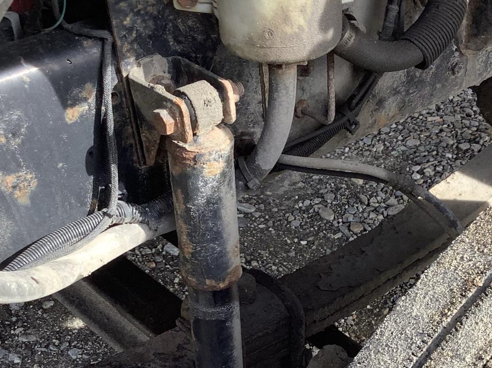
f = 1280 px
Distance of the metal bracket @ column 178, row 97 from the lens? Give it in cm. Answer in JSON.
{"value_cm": 139.5}
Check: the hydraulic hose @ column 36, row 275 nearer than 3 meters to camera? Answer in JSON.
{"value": true}
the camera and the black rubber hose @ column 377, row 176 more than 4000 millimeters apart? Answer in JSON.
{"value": false}
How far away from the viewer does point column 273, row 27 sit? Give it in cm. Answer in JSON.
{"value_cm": 141.3}
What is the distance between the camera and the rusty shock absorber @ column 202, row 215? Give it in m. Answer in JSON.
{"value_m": 1.469}
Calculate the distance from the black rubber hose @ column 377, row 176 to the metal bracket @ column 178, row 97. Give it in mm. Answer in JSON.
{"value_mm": 535}
